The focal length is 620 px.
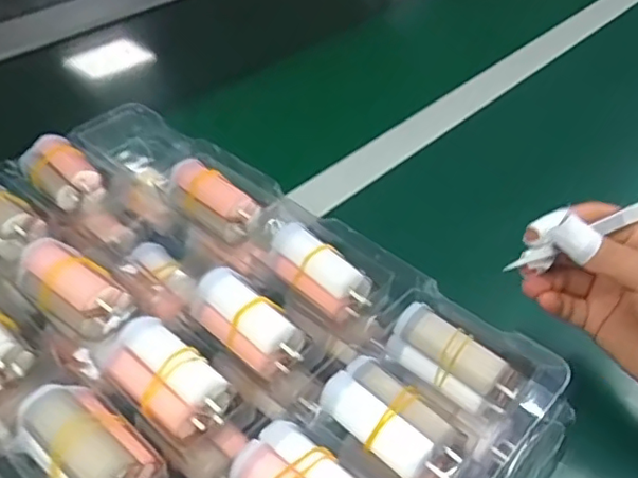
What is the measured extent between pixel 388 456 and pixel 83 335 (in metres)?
0.180

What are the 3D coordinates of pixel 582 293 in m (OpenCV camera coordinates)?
(0.155, 0.032, 0.350)

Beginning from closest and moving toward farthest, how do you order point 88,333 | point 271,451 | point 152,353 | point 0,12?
point 271,451, point 152,353, point 88,333, point 0,12

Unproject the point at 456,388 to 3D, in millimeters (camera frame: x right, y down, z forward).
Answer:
(69, 75, 303)

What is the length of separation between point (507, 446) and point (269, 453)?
12.9 cm

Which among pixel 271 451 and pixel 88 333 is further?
pixel 88 333

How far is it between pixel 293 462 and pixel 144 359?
0.315 ft

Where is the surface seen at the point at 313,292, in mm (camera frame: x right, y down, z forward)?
(-2, 31, 354)

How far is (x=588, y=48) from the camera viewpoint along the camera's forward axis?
2.395ft

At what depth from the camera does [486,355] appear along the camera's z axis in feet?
0.995

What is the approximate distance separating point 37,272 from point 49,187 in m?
0.088

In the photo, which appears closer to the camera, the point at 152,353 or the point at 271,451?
the point at 271,451

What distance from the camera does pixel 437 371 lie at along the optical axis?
309mm

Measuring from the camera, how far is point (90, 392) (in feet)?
1.041

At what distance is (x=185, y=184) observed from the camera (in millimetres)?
418

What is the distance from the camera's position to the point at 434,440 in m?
0.270

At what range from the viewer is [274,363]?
1.080ft

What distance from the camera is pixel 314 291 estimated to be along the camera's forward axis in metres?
0.354

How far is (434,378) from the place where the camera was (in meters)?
0.310

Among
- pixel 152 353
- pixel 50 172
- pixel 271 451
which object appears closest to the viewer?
pixel 271 451

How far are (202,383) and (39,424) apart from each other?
7.2 centimetres

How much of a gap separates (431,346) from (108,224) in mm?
250
